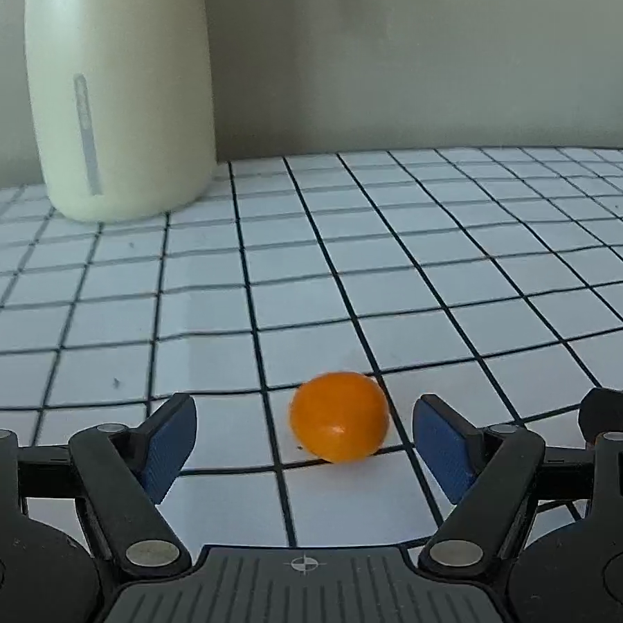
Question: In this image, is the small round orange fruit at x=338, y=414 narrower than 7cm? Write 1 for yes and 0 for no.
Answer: 1

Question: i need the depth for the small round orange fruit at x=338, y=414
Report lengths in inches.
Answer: About 6.3in.

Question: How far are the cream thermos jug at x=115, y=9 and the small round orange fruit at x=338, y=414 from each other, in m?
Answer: About 0.263m.

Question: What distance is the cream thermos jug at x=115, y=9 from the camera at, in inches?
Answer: About 10.5in.

